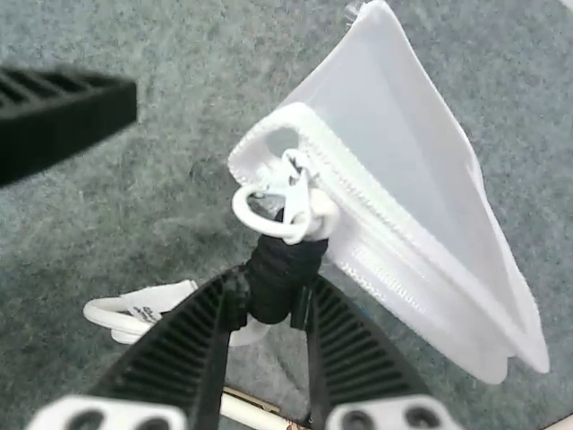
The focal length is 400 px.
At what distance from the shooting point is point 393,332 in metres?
0.258

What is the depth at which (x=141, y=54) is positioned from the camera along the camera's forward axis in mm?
286

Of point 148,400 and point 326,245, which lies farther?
point 326,245

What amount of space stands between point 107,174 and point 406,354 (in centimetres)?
22.2

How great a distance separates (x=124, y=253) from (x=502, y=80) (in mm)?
311

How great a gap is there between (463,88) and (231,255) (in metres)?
0.221

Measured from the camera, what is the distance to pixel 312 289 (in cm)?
12.1

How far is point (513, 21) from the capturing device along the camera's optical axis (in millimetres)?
349

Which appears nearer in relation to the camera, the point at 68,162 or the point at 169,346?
the point at 169,346

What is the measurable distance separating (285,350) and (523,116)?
25.4 centimetres

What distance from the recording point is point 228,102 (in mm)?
284

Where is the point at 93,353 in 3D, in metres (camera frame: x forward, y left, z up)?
(0.234, 0.116, -0.080)

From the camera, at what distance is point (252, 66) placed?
0.965ft

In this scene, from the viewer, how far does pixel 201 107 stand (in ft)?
0.921

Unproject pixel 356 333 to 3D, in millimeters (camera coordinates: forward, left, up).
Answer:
(101, -16, -30)

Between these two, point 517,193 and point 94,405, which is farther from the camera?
point 517,193

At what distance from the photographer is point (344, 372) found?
9.0 cm
